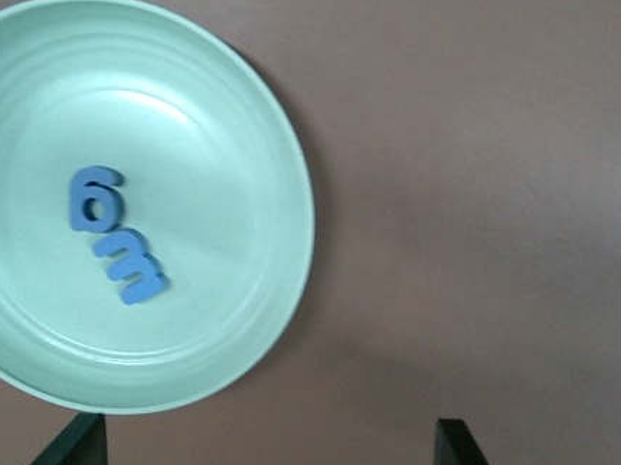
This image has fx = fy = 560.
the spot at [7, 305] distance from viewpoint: 11.4 in.
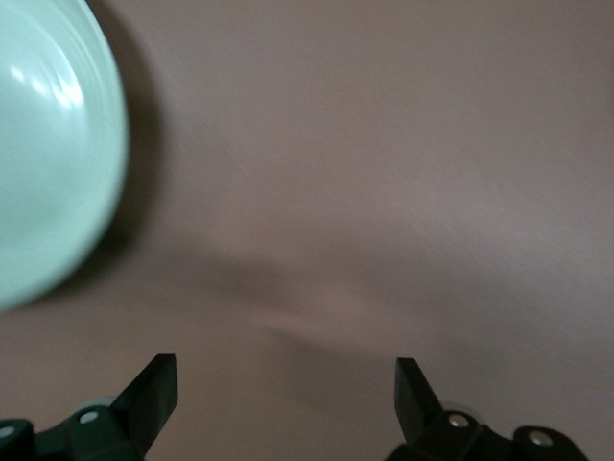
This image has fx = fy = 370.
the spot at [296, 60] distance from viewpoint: 8.0 in.
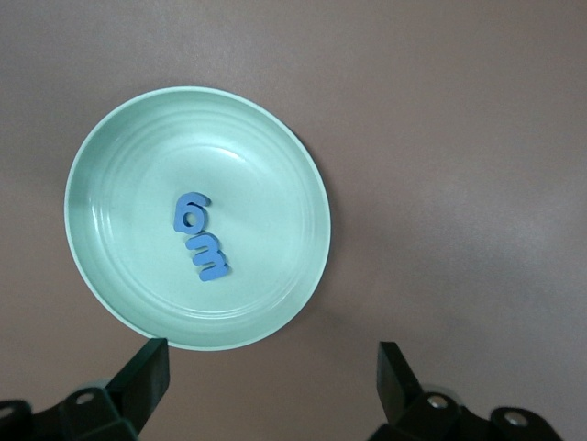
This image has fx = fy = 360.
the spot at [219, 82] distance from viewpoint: 10.4 in.
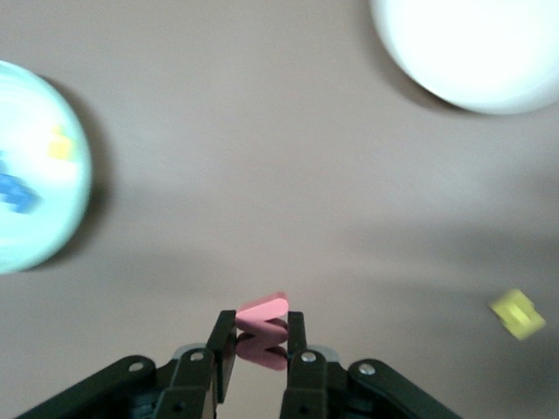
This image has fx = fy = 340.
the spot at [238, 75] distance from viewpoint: 12.7 in.
